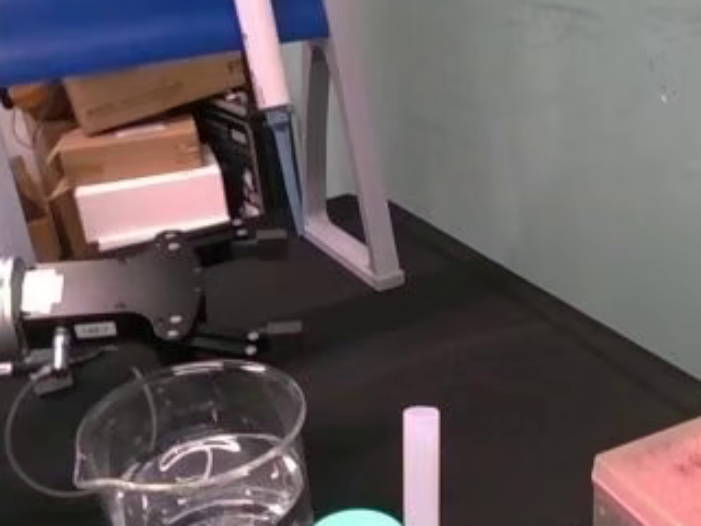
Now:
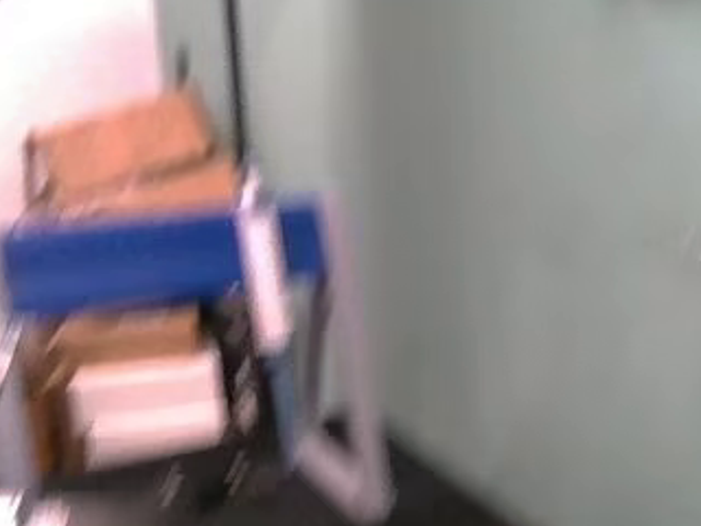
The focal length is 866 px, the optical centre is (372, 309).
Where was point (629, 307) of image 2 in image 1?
[646, 68]
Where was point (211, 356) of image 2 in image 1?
[211, 164]
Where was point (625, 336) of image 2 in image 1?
[640, 100]
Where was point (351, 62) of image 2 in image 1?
out of view
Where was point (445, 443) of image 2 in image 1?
[455, 231]
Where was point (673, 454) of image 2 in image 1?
[688, 220]
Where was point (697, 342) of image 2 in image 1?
out of view
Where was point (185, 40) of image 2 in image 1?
out of view
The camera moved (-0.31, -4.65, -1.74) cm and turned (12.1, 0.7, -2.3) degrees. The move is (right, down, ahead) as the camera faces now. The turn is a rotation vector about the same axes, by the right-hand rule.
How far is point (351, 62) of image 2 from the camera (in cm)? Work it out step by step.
Same point in image 1: out of view, so can't triangulate
Estimated depth: about 151.0 cm
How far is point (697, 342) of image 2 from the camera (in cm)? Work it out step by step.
Same point in image 1: out of view, so can't triangulate
Estimated depth: about 89.6 cm
